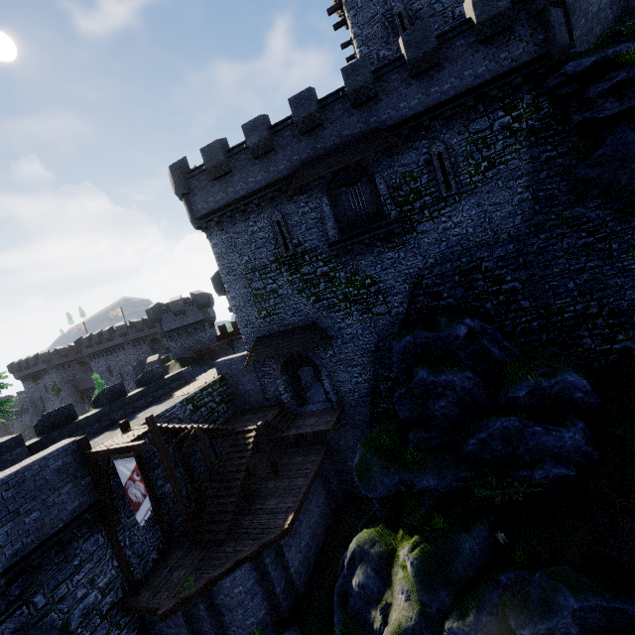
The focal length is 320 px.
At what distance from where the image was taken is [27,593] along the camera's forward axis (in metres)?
10.6

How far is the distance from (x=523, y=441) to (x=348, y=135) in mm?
16187

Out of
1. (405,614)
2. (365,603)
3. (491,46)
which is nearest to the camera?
(405,614)

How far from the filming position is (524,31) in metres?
13.7

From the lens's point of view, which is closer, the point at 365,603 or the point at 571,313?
the point at 365,603

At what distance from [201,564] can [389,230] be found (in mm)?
18008

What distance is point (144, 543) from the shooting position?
14.4 m

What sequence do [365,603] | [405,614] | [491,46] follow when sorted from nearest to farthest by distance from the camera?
[405,614] < [365,603] < [491,46]

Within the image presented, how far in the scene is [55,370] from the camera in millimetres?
58000

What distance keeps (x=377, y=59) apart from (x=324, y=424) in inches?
922

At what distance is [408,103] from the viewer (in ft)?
51.0

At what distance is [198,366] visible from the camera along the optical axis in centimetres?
3584

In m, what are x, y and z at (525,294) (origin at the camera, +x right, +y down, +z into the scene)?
(9.97, -1.12, 15.23)

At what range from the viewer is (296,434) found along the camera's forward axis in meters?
17.9

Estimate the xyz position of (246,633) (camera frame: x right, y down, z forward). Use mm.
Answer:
(-2922, 13017, 13078)

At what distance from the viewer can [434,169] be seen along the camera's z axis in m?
16.0

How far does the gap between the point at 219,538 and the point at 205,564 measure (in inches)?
39.5

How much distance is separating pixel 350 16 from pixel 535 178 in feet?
54.6

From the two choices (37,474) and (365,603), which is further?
(365,603)

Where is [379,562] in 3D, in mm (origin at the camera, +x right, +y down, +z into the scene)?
(2483, 9791, 12711)

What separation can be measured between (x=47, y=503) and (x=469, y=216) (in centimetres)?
2136

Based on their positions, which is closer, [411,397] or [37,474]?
[37,474]

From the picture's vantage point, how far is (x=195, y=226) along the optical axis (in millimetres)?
20516
